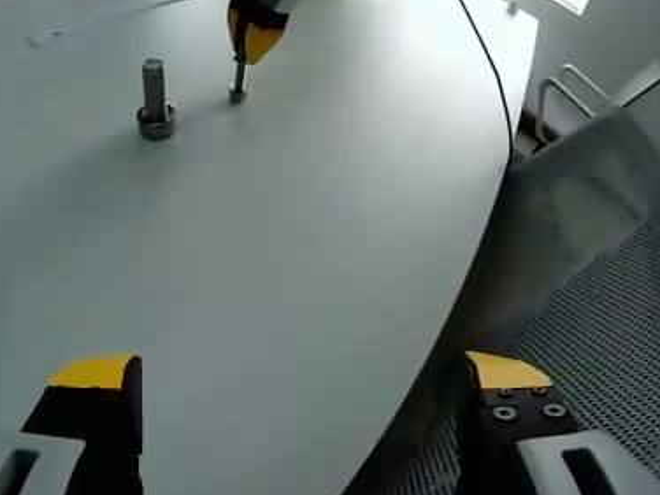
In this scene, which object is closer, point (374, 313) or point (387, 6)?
point (374, 313)

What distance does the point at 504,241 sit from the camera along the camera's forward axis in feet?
1.05

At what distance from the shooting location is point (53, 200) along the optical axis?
21.8 centimetres

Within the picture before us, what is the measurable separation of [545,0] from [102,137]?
2446 millimetres

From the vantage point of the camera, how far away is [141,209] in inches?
9.33

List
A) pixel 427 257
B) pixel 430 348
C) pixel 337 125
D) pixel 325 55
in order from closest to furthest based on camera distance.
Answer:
pixel 430 348
pixel 427 257
pixel 337 125
pixel 325 55

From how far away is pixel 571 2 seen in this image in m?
1.54

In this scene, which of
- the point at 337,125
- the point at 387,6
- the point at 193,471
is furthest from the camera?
the point at 387,6

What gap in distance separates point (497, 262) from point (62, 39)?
59.5 centimetres

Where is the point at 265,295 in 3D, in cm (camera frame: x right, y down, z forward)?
(-3.9, 3.0, 22.7)

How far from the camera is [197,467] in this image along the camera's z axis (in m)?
0.16

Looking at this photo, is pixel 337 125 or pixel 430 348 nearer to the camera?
pixel 430 348

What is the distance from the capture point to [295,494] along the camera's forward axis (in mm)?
162

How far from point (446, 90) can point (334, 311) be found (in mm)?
390

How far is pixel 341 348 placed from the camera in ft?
0.72

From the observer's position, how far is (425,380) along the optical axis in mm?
223

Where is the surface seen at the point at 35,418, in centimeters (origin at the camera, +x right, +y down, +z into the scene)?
(-7.0, 4.6, 6.3)

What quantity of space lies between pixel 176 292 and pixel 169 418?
78mm

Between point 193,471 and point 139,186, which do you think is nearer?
point 193,471

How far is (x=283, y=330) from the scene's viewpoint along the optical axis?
0.22 meters

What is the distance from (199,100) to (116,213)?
157 mm

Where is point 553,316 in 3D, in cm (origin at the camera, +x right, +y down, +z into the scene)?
(15.7, 5.3, 22.5)

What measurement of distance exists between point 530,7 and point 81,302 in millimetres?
2522
